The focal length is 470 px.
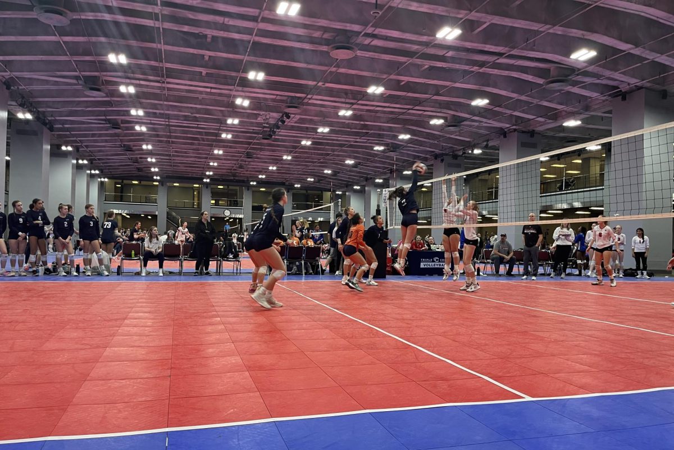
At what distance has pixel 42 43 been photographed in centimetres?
1438

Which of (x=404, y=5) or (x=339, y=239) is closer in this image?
(x=404, y=5)

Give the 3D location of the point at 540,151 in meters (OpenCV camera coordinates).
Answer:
(10.26, -3.72, 23.50)

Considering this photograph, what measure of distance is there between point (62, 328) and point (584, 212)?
34.4m

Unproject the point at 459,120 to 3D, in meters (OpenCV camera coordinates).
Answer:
(5.62, -4.77, 21.34)

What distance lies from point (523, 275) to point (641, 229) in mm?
4309

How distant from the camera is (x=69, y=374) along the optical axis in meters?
3.60

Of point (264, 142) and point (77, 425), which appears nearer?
point (77, 425)

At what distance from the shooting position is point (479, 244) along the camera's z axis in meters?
31.3

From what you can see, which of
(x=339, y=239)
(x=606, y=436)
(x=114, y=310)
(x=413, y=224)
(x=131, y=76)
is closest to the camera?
(x=606, y=436)

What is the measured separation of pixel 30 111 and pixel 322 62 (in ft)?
42.5

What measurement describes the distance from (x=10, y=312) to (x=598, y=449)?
22.9ft

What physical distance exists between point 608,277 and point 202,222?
1421 centimetres

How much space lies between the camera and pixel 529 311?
7406 millimetres

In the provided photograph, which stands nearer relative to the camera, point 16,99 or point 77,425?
point 77,425

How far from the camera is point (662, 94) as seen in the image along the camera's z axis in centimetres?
1666

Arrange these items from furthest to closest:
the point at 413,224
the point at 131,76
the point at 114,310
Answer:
the point at 131,76, the point at 413,224, the point at 114,310

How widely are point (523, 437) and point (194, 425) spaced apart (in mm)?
1831

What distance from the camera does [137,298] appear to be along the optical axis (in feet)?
26.4

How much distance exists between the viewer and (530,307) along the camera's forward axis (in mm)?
7887

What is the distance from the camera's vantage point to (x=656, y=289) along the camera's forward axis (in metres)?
11.8

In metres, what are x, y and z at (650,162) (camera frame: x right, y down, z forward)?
(10.70, -2.12, 15.90)

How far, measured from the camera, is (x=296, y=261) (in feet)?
47.6
